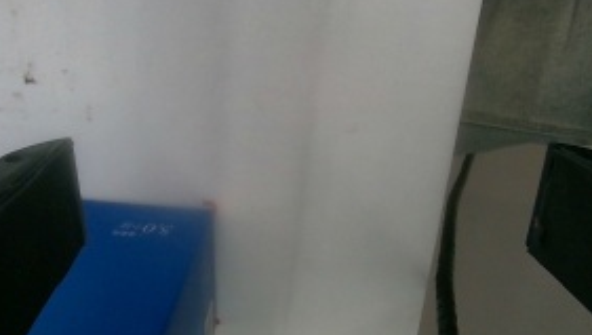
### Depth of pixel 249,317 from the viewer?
33.6 cm

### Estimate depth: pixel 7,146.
28.3 cm

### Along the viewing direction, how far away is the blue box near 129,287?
22.5 cm

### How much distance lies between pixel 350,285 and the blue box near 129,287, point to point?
15.5 cm

